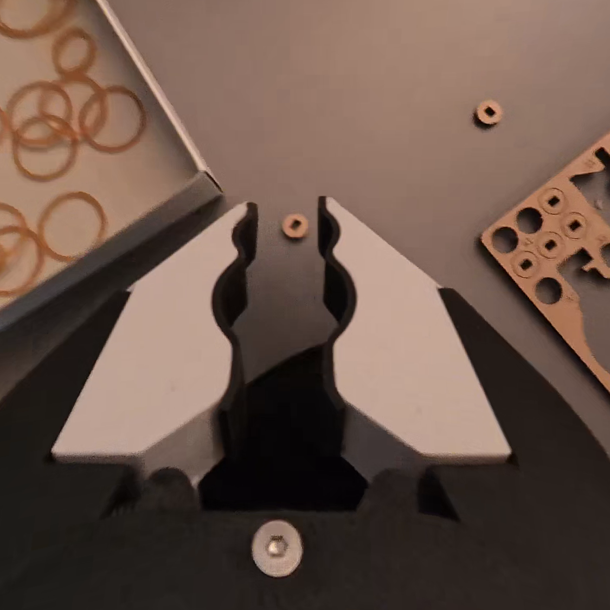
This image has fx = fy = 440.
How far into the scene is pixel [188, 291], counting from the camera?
4 in.
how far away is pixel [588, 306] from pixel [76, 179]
8 in.
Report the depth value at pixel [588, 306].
7 in.
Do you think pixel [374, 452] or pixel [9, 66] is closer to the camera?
Pixel [374, 452].
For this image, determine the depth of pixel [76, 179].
7 in.
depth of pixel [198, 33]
7 in.
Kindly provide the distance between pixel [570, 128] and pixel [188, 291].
7 in.
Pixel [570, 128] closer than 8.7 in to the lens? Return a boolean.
True
